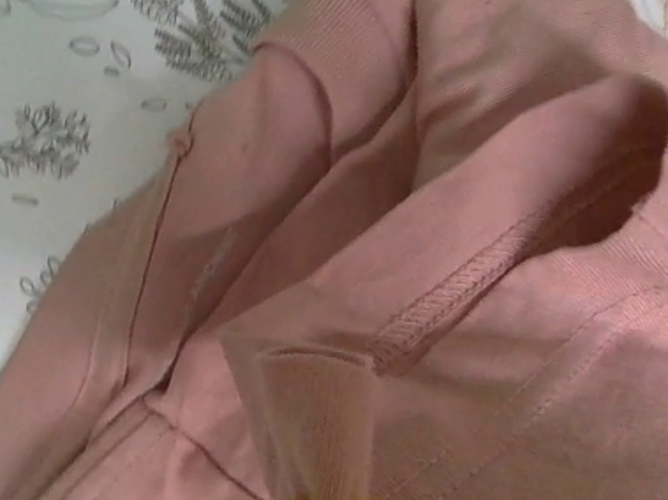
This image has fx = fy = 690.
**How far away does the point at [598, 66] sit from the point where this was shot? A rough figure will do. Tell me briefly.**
Close to 0.16 m.

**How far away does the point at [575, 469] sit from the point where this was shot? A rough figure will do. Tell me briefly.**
Close to 0.16 m.

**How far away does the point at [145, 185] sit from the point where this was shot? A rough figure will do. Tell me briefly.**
Close to 0.17 m.

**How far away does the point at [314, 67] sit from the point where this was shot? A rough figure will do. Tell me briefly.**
Close to 0.17 m.

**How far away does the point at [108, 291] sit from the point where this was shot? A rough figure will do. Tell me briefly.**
Close to 0.16 m.

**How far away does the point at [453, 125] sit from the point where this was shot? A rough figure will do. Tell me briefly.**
Close to 0.16 m.

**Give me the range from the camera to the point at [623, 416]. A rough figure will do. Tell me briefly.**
0.17 m or so.

